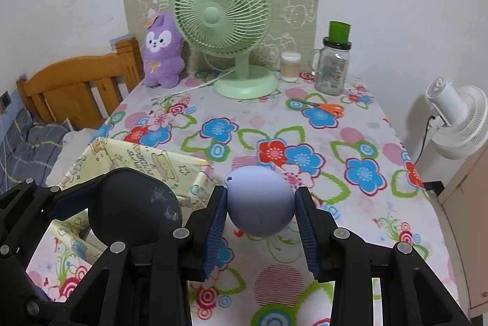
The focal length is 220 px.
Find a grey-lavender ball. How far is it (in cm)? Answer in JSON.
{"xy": [261, 202], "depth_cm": 11.3}
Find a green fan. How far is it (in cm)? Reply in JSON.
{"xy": [223, 0], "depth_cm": 32.6}
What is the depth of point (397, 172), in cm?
33.6
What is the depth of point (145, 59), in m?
0.526
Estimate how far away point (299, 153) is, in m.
0.373
